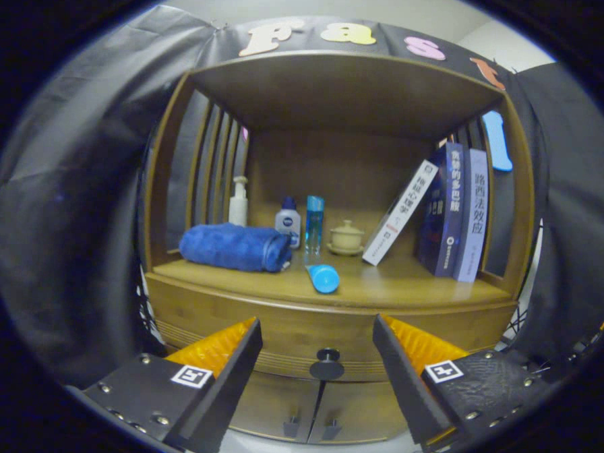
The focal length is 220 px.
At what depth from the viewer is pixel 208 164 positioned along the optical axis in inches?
16.29

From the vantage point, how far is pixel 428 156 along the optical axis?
0.532 meters

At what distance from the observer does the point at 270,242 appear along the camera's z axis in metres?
0.331

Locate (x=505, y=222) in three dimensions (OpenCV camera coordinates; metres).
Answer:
(0.720, -0.031, 0.533)

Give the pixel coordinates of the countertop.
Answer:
(407, 285)

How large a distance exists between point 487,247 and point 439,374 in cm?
35.6

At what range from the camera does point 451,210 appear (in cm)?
31.0

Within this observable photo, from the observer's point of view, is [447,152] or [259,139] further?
[259,139]

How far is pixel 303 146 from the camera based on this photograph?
588 mm

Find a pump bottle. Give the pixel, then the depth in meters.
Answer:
(238, 201), 0.516 meters

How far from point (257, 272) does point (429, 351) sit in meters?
0.269

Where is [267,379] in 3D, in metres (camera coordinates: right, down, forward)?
(-0.051, 0.227, 0.218)

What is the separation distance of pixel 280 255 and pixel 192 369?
0.278 meters

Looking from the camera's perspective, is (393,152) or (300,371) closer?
(300,371)

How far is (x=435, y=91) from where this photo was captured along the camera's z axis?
0.268 m

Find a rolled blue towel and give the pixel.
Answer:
[235,247]

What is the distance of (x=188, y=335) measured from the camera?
24.7cm

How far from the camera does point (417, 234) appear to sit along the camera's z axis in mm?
535

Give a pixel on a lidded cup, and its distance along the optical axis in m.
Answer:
[346, 236], 0.473 m

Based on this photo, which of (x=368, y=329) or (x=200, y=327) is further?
(x=200, y=327)

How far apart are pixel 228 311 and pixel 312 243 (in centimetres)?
30.9

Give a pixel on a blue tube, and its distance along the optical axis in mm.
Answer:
(323, 278), 244 mm

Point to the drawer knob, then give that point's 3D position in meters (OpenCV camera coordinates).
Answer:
(326, 366), at (0.022, 0.164, 0.182)
